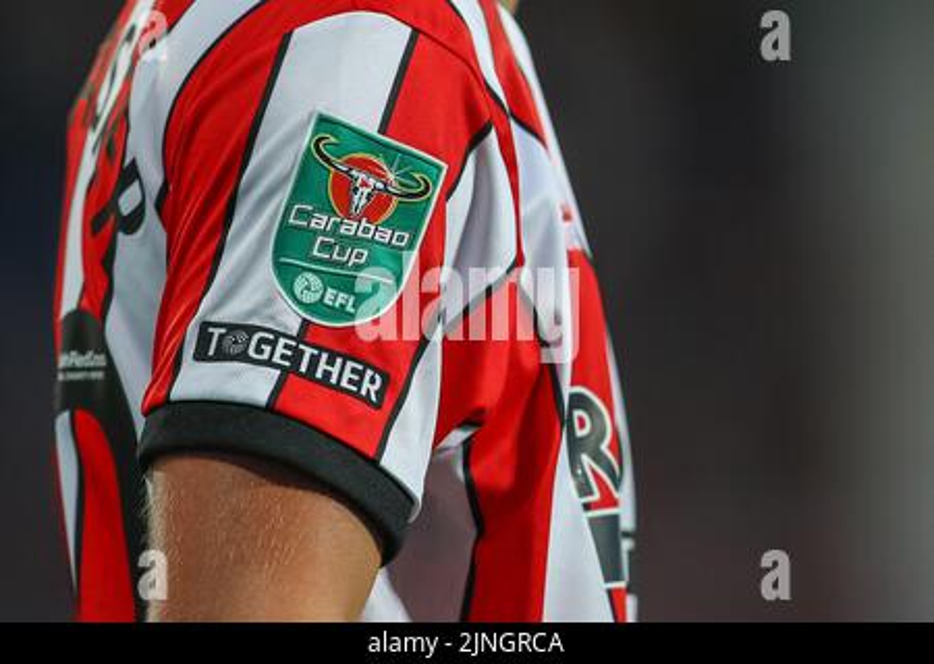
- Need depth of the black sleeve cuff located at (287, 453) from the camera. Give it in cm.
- 86.3 centimetres
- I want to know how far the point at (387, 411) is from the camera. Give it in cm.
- 90.0 centimetres
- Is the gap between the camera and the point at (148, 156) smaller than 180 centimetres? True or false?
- True
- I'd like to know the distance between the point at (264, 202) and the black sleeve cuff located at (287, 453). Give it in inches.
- 4.7 inches
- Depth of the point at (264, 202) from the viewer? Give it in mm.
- 893 millimetres
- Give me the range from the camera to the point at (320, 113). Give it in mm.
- 902 millimetres
